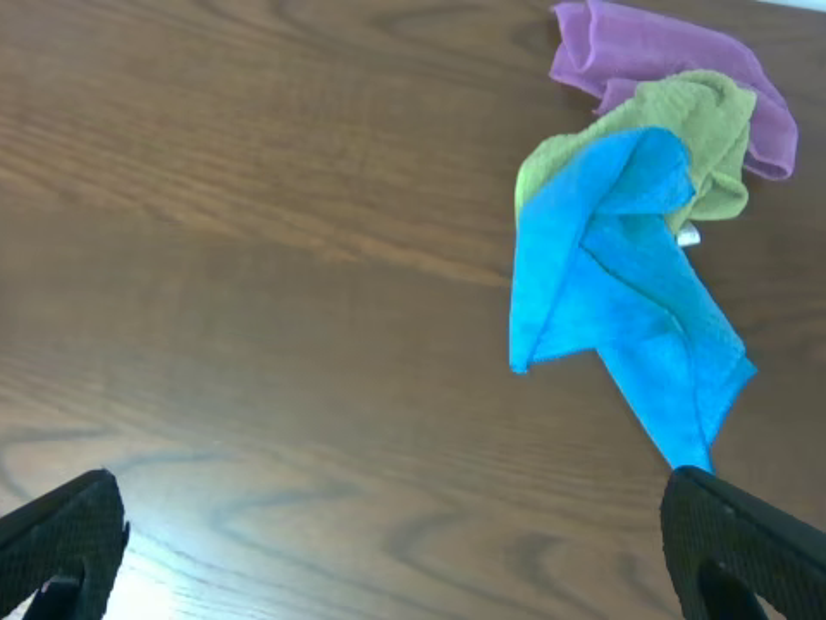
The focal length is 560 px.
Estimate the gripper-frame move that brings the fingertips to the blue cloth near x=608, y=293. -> Right: 169mm; down: 96mm; forward: 321mm.
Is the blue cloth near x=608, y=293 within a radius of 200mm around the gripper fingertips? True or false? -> False.
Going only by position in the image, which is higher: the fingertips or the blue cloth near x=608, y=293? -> The blue cloth near x=608, y=293.
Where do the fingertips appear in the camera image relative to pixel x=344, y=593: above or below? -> Above.
